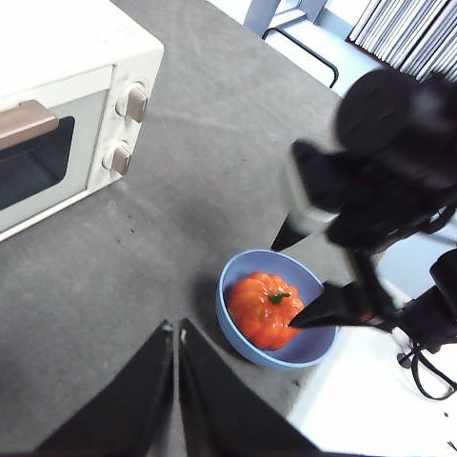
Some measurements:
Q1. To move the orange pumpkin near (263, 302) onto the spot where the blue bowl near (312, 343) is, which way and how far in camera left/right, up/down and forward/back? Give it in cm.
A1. right: 5.5, down: 4.6, forward: 1.2

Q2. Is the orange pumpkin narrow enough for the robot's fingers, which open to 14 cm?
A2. Yes.

